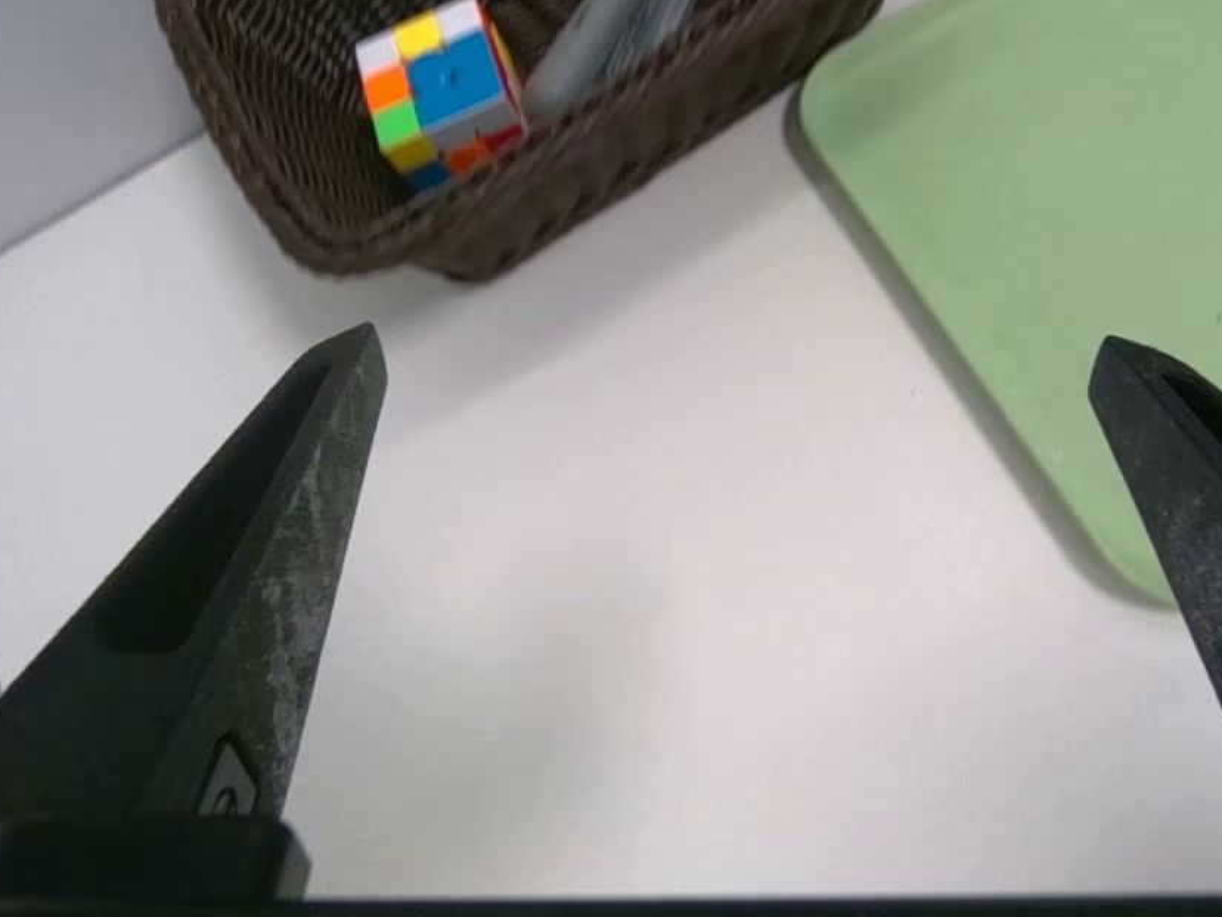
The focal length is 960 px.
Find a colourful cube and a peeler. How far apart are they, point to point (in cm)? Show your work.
Colourful cube: at (436, 65), depth ≈ 38.2 cm
Peeler: at (599, 11), depth ≈ 41.4 cm
Gap across the image ≈ 7.3 cm
Depth gap = 41.4 - 38.2 = 3.2 cm
Total distance = sqrt(gap across the image^2 + depth gap^2) = sqrt(7.3^2 + 3.2^2) = 8.0 cm
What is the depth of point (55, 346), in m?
0.479
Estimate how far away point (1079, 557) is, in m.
0.330
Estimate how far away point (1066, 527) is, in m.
0.335
